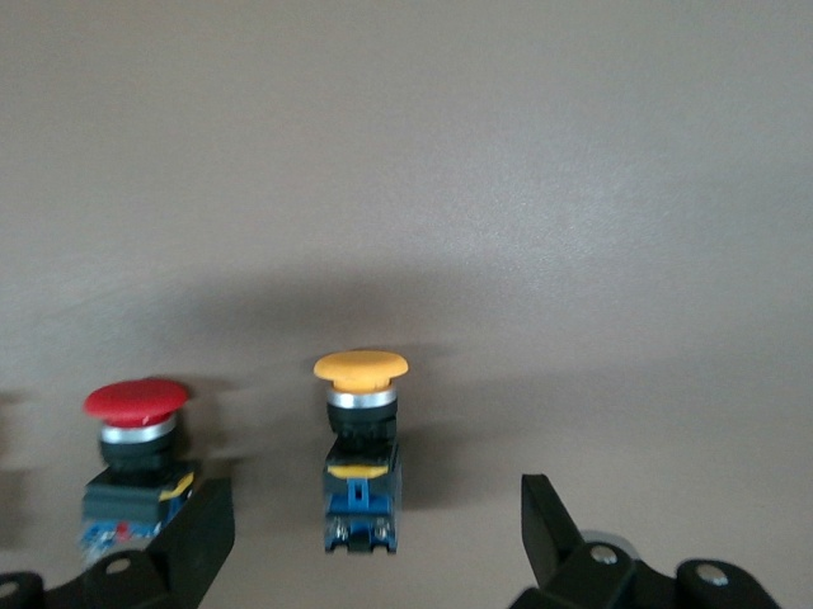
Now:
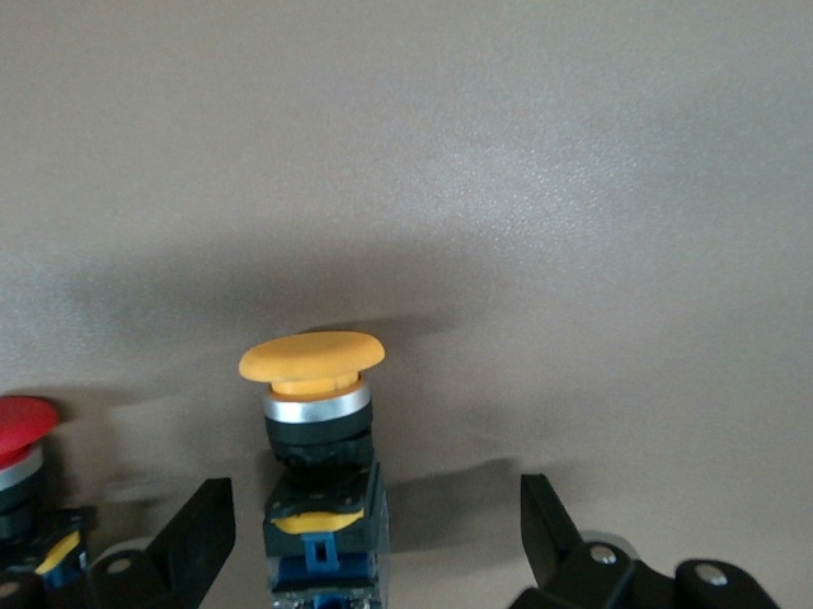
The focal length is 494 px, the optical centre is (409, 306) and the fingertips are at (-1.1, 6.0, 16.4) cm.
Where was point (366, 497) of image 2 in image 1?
[390, 459]
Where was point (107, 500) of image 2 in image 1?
[209, 457]
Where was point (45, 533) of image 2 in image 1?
[173, 472]
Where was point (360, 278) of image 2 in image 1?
[397, 309]
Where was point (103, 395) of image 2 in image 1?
[215, 383]
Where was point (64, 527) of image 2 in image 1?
[184, 470]
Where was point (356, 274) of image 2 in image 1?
[392, 311]
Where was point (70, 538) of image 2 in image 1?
[189, 476]
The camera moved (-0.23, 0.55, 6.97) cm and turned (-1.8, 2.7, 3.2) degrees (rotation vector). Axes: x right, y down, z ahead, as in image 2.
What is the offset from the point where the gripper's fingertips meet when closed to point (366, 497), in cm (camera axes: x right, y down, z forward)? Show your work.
In image 1: (390, 459)
Lens distortion: small
Without the rotation = (390, 459) rotated by (1.8, -2.7, -3.2) degrees = (375, 444)
Disparity in y = 444 - 497 = -53 px
Pixels from centre = 444 - 306 = 138 px
Depth = (focal length × move down - pixels from centre × move ahead) / disparity = (494 × 0.55 - 138 × 6.97) / (-53) = (271.7 - 961.86) / (-53) = -690.16 / (-53) = 13.0 cm
Right of the camera = (x - centre x) × depth / focal length = (366 - 409) × 13.0 / 494 = -1.1 cm
Down from the camera = (y - centre y) × depth / focal length = (497 - 306) × 13.0 / 494 = 5.0 cm
Offset = (right, down, depth) - fingertips = (-1.1, 5.0, 13.0) - (-1.1, 6.0, 16.4) = (0.0, -1.0, -3.4) cm
Between the fingers? maybe
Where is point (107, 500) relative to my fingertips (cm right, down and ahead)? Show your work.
In image 1: (209, 457)
Lens distortion: small
Without the rotation = (209, 457) rotated by (1.8, -2.7, -3.2) degrees = (192, 455)
Disparity in x = 192 - 107 = 85 px
Pixels from centre = 192 - 409 = -217 px
Depth = (focal length × move right - pixels from centre × move ahead) / disparity = (494 × (-0.23) - (-217) × 6.97) / 85 = (-113.62 - (-1512.49)) / 85 = 1398.87 / 85 = 16.5 cm
Right of the camera ≈ -10.2 cm
Down from the camera ≈ 6.6 cm
Offset = (right, down, depth) - fingertips = (-10.2, 6.6, 16.5) - (-1.1, 6.0, 16.4) = (-9.1, 0.6, 0.1) cm
Between the fingers? no
